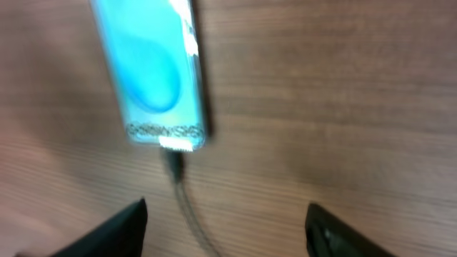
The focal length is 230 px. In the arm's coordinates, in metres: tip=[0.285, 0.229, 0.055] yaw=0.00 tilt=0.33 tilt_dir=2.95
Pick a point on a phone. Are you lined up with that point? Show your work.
Phone: at (146, 27)
Going straight down, the gripper lands at: (258, 145)
Offset right in the picture: about -0.073 m
Offset up in the picture: about 0.073 m
Picture right, in the arm's axes = (cos(yaw), sin(yaw)) = (cos(0.00), sin(0.00)) = (1.000, 0.000)
Picture up, in the arm's axes = (-sin(yaw), cos(yaw)) = (0.000, 1.000)
Move = offset right * picture right + offset up * picture up = -0.073 * (1.000, 0.000) + 0.073 * (0.000, 1.000) = (-0.073, 0.073) m
Target = tip + move = (0.285, 0.229) + (-0.073, 0.073) = (0.212, 0.302) m
Distance to move = sqrt((-0.073)^2 + 0.073^2) = 0.103 m
Lined up (within 0.02 m)? 0.103 >= 0.02, so no
